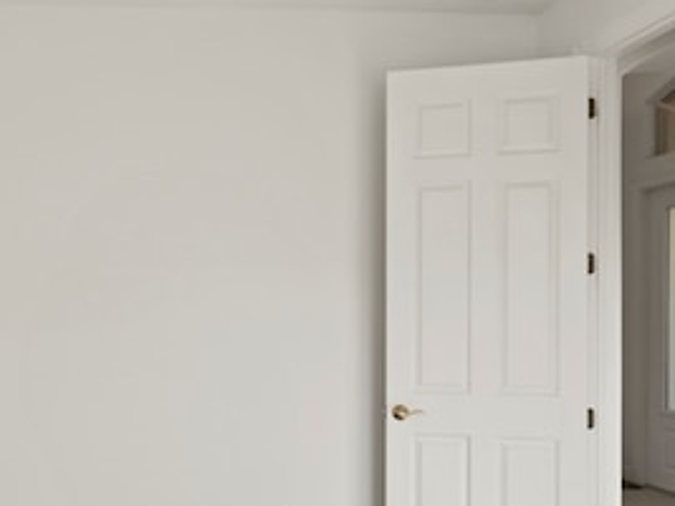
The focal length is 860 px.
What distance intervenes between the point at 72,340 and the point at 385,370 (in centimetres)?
143

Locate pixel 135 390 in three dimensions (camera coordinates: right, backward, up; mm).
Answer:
(-914, -3763, -625)

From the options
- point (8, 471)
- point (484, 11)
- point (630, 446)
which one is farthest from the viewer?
point (630, 446)

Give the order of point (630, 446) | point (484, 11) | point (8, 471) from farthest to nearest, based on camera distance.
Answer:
point (630, 446)
point (484, 11)
point (8, 471)

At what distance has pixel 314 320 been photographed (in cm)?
403

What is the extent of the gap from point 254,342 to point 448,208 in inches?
40.7

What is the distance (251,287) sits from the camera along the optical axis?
3952 millimetres

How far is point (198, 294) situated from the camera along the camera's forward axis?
388 cm

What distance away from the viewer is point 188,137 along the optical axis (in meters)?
3.92

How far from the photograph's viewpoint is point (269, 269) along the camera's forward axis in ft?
13.1

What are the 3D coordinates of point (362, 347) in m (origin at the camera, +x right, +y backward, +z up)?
(0.10, -4.08, -0.45)

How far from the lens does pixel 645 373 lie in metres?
7.46

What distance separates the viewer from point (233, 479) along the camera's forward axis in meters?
3.86

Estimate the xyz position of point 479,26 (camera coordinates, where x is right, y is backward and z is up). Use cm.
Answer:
(63, -436, 106)

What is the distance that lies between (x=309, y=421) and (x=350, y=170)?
46.4 inches

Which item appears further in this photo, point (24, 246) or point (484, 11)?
point (484, 11)

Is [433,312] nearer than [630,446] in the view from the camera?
Yes

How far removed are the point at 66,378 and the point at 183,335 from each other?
0.56 m

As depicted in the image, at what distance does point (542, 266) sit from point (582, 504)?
39.3 inches

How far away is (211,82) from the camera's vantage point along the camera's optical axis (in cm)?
397

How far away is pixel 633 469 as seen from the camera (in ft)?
24.4

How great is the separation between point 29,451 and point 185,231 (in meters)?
1.23

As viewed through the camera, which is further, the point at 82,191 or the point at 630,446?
the point at 630,446
